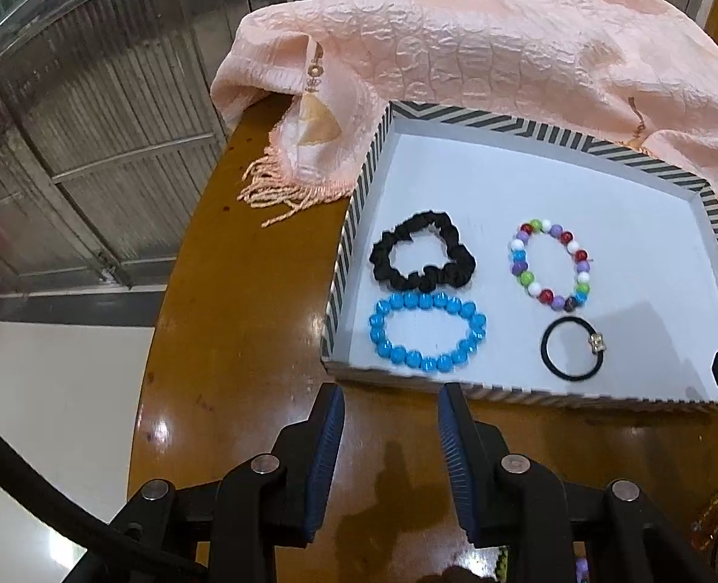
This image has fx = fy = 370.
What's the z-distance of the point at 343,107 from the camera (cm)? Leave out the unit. 28
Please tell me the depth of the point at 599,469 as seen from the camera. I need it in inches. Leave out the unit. 7
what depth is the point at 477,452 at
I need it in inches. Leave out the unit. 3
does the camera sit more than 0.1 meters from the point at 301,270 Yes
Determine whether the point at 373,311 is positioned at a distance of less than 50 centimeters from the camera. Yes
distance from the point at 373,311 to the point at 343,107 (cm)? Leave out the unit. 17
